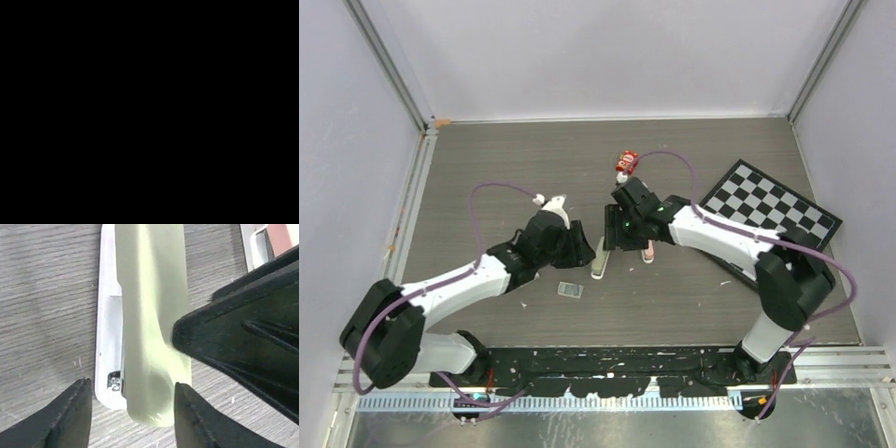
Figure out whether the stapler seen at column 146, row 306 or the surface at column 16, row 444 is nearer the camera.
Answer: The surface at column 16, row 444 sits closer.
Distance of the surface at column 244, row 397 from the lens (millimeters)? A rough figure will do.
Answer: Roughly 263 mm.
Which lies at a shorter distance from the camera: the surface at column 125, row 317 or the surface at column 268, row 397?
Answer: The surface at column 268, row 397 is nearer.
